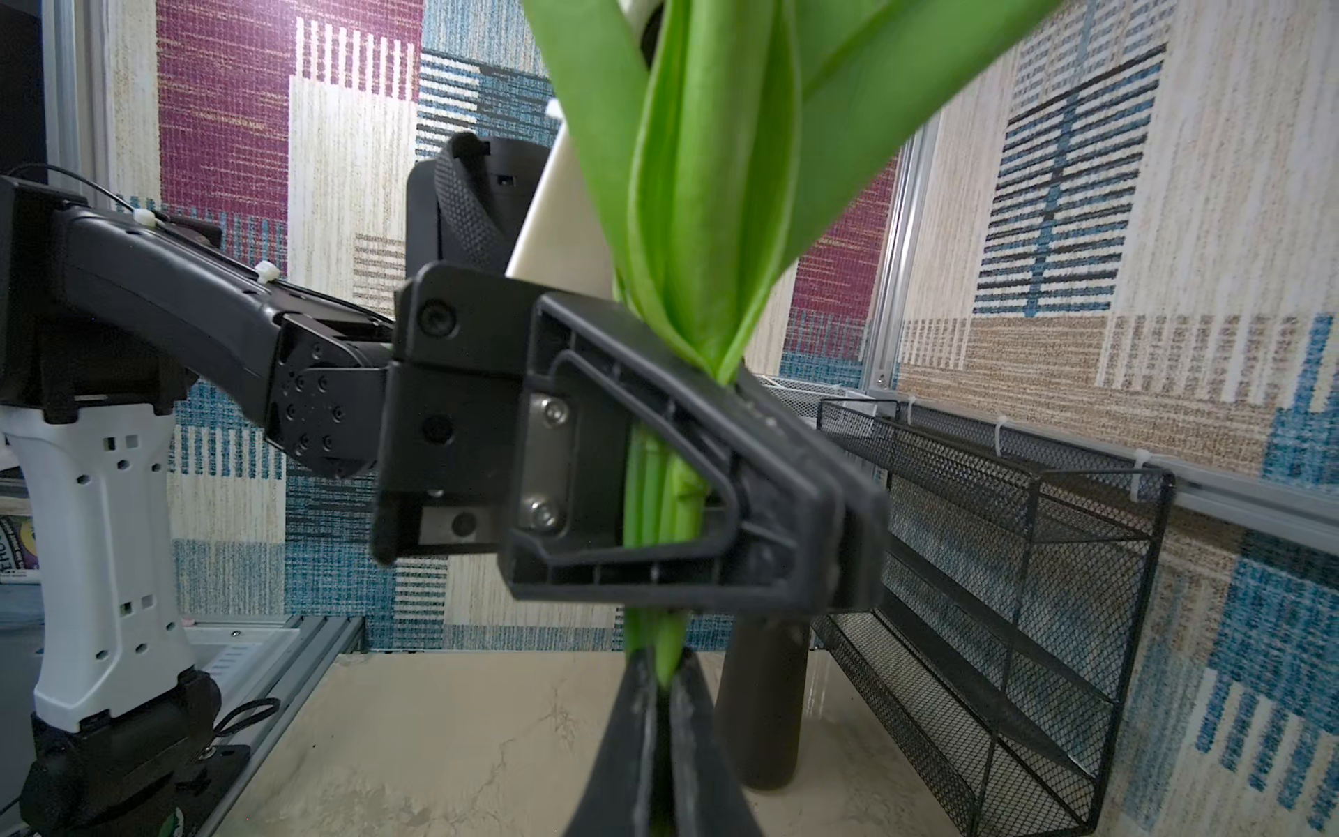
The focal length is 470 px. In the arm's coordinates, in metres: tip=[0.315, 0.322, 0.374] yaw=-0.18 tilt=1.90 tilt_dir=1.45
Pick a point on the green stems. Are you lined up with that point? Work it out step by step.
Green stems: at (663, 499)
Going straight down, the gripper lands: below the picture
Gap right in the picture ≈ -0.005 m
Gap up in the picture ≈ -0.007 m (measured in the arm's xy plane; from this camera angle, the point appears above the landing spot)
Picture right, in the arm's axes = (cos(yaw), sin(yaw)) = (cos(-0.18), sin(-0.18)) = (0.984, -0.179)
Picture up, in the arm's axes = (-sin(yaw), cos(yaw)) = (0.179, 0.984)
Move = gap right × picture right + gap up × picture up = -0.005 × (0.984, -0.179) + (-0.007) × (0.179, 0.984) = (-0.006, -0.006) m
Target = tip + move = (0.315, 0.322) + (-0.006, -0.006) = (0.309, 0.316) m
Length of the move = √((-0.006)² + (-0.006)²) = 0.008 m
Lined up (within 0.02 m)? 0.008 < 0.02, so yes
